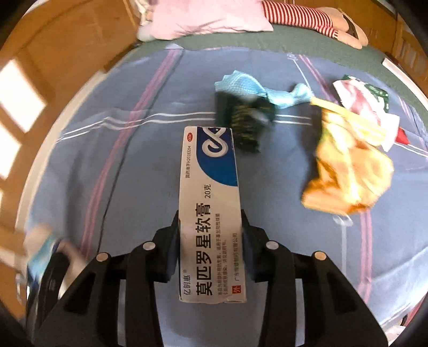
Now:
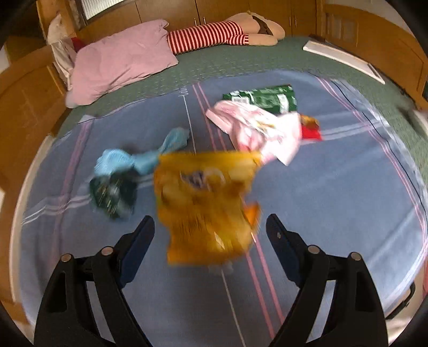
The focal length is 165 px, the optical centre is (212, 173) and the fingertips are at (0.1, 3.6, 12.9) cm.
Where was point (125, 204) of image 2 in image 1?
[266, 135]
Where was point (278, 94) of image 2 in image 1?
[378, 96]
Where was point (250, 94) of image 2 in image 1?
[363, 85]
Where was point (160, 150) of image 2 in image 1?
[296, 94]
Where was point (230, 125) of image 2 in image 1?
[353, 102]
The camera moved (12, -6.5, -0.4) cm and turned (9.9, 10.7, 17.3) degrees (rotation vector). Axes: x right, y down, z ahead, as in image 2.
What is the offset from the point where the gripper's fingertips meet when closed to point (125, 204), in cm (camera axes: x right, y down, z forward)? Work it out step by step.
Match in image 1: (266, 135)
Lens distortion: too large to triangulate
Depth ~ 18.3 cm
Right of the camera ~ -10.7 cm
Down from the camera ~ 3.8 cm
Offset = (right, down, depth) - fingertips = (-10.7, 3.8, 18.3) - (0.1, 3.6, 12.9) = (-10.8, 0.2, 5.4) cm
Would closing now pinch that exact spot? no
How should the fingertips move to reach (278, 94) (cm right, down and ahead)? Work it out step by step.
Match in image 1: (378, 96)
Lens distortion: too large to triangulate
Depth ~ 25.3 cm
Right of the camera ~ 11.9 cm
Down from the camera ~ -14.1 cm
Offset = (right, down, depth) - fingertips = (11.9, -14.1, 25.3) - (0.1, 3.6, 12.9) = (11.8, -17.7, 12.4) cm
Would closing now pinch that exact spot? no
